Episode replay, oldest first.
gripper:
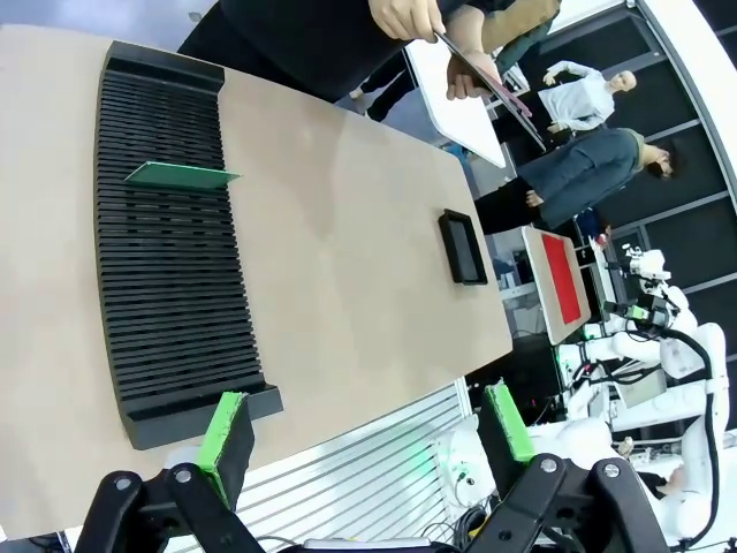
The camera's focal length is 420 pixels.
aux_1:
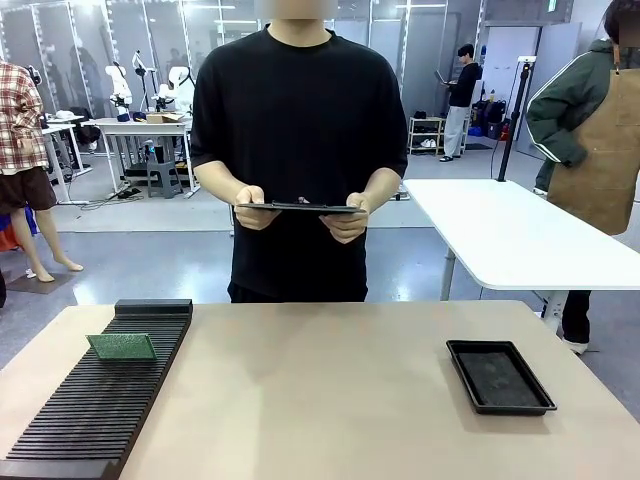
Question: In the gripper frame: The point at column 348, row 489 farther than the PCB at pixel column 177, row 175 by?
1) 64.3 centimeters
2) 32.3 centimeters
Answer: 2) 32.3 centimeters

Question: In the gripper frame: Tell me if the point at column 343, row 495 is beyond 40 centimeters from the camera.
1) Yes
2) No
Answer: 1) Yes

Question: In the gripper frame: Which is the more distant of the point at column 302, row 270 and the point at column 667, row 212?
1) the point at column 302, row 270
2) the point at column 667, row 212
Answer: 2) the point at column 667, row 212

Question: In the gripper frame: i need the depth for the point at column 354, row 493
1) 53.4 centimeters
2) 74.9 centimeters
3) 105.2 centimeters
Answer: 2) 74.9 centimeters

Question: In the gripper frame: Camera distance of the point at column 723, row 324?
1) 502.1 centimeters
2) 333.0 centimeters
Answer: 2) 333.0 centimeters

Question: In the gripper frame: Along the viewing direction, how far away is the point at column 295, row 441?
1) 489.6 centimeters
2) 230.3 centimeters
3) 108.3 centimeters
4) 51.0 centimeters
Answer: 4) 51.0 centimeters

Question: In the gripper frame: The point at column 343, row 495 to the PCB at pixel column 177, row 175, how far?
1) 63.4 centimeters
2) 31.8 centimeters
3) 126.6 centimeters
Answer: 1) 63.4 centimeters

